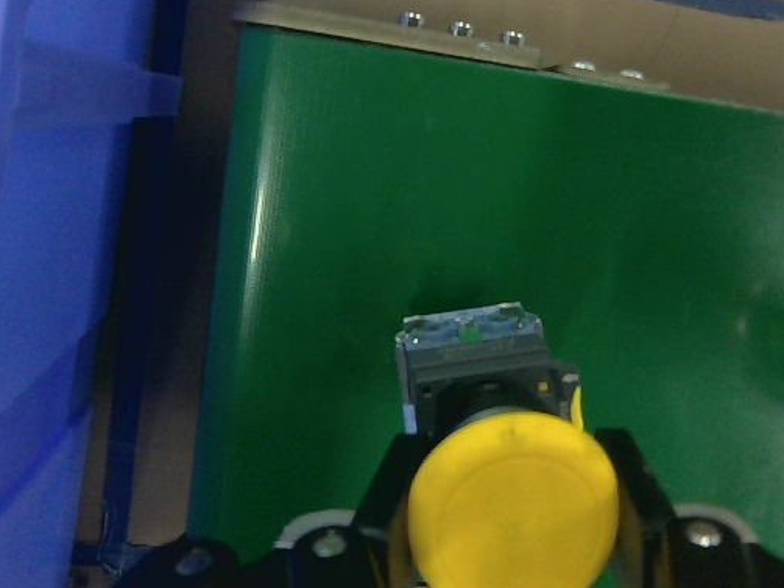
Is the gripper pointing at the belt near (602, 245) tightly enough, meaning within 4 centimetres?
No.
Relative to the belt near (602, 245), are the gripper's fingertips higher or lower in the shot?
Lower.
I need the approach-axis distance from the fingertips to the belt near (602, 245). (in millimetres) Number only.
50
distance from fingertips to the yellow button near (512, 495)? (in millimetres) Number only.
41
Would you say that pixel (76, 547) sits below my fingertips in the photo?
Yes.
